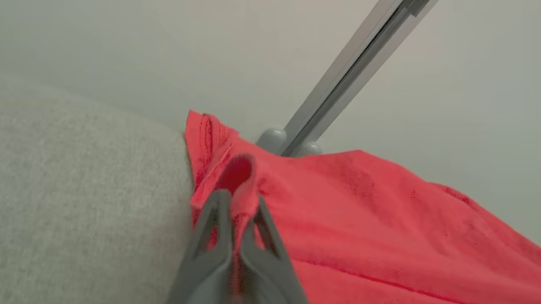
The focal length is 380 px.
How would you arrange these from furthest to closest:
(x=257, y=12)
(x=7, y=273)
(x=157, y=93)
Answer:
(x=157, y=93), (x=257, y=12), (x=7, y=273)

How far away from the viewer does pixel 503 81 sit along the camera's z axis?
569mm

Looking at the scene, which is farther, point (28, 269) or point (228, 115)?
point (228, 115)

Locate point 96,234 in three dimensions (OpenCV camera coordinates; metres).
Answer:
(-0.077, 0.036, 0.159)

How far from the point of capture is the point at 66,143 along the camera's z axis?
0.636 ft

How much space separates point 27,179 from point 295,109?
1.427ft

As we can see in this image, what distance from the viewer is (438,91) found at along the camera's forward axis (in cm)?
57.1

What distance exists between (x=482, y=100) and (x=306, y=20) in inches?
11.97

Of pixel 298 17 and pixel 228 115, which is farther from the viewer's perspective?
pixel 228 115

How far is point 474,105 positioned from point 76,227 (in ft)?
1.952

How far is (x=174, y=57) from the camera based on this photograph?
19.54 inches

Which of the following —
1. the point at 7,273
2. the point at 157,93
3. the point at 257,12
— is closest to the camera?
the point at 7,273

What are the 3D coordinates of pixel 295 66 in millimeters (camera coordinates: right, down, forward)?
(33, -116, 523)

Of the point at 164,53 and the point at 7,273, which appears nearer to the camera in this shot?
the point at 7,273

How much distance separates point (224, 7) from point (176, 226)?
35.2 cm

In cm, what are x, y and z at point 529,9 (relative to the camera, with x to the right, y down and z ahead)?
(33.2, -18.3, 50.7)

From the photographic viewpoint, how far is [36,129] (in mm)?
191

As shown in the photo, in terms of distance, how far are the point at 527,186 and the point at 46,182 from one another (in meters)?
0.797

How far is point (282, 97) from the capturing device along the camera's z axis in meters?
0.550

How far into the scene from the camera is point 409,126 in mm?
605

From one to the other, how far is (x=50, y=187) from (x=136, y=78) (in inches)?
14.62

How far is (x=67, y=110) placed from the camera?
0.217 meters

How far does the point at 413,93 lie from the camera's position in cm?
57.1
